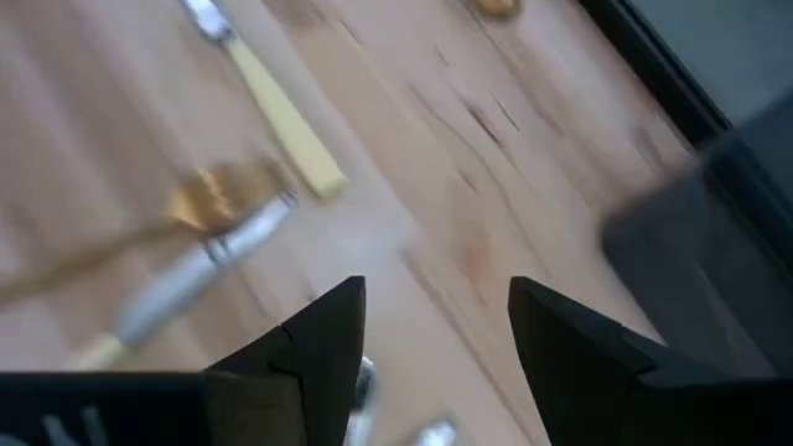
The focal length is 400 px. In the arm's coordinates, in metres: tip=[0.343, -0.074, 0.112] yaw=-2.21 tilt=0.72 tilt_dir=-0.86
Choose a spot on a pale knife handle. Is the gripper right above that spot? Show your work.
Pale knife handle: at (317, 167)
Going straight down, the gripper lands at: (382, 328)
Error right in the image ≈ -0.042 m
Error up in the image ≈ 0.090 m
Image right, in the arm's axes = (cos(yaw), sin(yaw)) = (cos(-2.21), sin(-2.21)) = (-0.597, -0.803)
Image up, in the arm's axes = (-sin(yaw), cos(yaw)) = (0.803, -0.597)
Move = error right × image right + error up × image up = -0.042 × (-0.597, -0.803) + 0.090 × (0.803, -0.597) = (0.097, -0.020) m
Goal = tip + move = (0.343, -0.074) + (0.097, -0.020) = (0.440, -0.094) m
Distance to move = √(0.097² + (-0.020)²) = 0.099 m
Lined up (within 0.02 m)? 0.099 ≥ 0.02, so no
